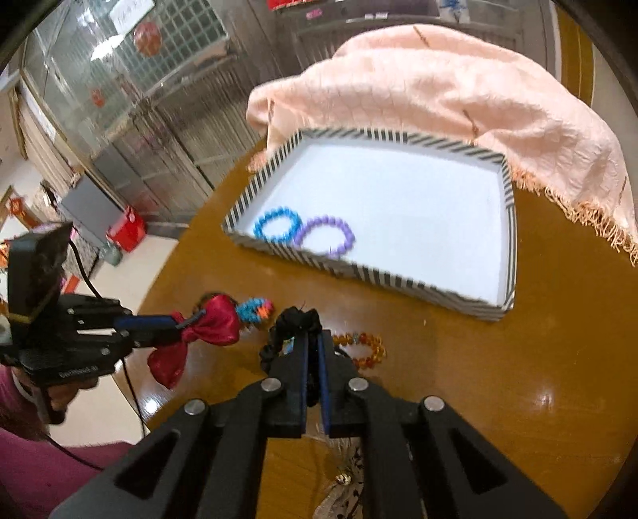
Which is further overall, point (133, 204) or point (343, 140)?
point (133, 204)

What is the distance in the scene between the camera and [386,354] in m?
0.197

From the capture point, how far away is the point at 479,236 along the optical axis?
0.217 m

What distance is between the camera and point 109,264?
218.6 centimetres

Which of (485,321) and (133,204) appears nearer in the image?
(485,321)

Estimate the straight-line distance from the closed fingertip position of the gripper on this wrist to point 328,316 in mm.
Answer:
105

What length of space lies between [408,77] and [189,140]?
110.8 cm

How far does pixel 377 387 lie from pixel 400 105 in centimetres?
39.0

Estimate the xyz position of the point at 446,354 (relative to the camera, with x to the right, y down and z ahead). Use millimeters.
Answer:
(119, 70, 178)

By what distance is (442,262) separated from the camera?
0.220 meters

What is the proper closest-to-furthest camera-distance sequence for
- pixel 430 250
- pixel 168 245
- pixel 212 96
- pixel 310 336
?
pixel 310 336, pixel 430 250, pixel 212 96, pixel 168 245

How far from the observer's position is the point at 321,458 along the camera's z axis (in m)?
0.164

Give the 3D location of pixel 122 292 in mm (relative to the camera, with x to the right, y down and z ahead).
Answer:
(-1730, 180, 1784)

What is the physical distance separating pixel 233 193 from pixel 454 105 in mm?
408

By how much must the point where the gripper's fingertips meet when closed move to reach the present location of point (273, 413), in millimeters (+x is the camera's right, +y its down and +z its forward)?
(-12, 9, -60)

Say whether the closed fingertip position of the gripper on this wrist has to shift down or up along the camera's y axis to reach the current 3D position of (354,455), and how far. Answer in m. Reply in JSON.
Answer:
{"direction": "down", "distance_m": 0.097}

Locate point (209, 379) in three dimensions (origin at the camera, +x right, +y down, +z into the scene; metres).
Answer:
(-0.108, 0.116, 0.234)

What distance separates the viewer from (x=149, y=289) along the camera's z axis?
34.9 centimetres

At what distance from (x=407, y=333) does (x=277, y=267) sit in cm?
16.0

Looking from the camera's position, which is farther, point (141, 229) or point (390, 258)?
point (141, 229)

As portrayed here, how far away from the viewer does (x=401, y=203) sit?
270 mm

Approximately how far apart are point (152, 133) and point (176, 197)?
24.20 inches

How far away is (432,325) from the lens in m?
0.196

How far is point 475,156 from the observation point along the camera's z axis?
24.8cm

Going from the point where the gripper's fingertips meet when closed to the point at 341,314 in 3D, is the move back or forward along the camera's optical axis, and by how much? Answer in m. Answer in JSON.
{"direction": "forward", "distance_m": 0.100}

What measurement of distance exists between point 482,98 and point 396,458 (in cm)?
41.9

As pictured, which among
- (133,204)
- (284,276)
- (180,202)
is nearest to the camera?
(284,276)
